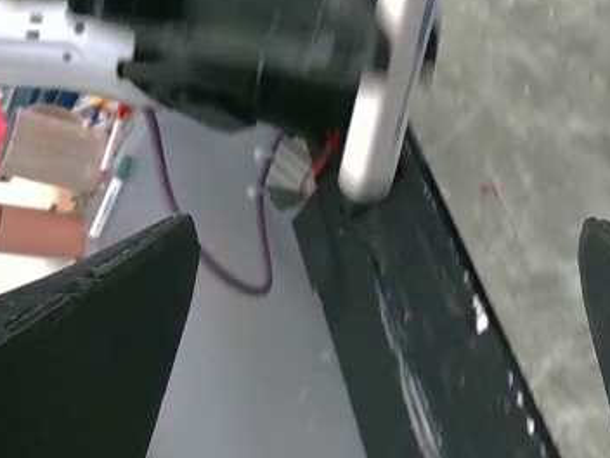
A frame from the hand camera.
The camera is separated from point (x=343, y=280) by 460 millimetres.
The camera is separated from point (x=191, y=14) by 177 millimetres.
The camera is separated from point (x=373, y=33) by 141 millimetres.
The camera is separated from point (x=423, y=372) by 387 millimetres.
